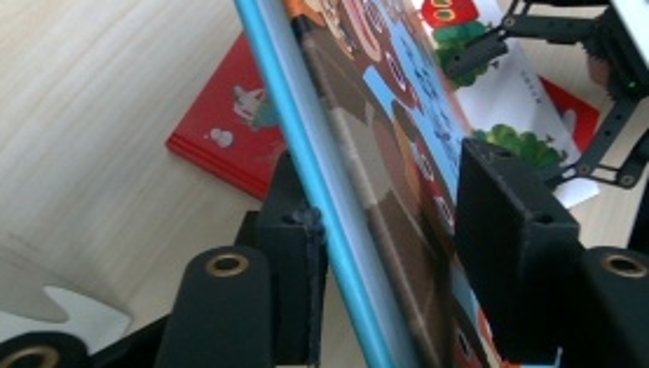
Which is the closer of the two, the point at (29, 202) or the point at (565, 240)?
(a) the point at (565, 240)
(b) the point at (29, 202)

a

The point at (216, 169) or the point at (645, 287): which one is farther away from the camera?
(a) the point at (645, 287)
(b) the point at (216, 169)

b

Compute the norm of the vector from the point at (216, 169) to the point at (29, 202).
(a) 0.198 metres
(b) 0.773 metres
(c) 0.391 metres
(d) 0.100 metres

d

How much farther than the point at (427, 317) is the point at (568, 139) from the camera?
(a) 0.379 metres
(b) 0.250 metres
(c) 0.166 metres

b

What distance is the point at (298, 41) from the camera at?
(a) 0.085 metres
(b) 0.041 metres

a

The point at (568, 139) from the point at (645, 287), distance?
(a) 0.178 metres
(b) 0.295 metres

b

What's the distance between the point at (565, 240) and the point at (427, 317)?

0.024 metres

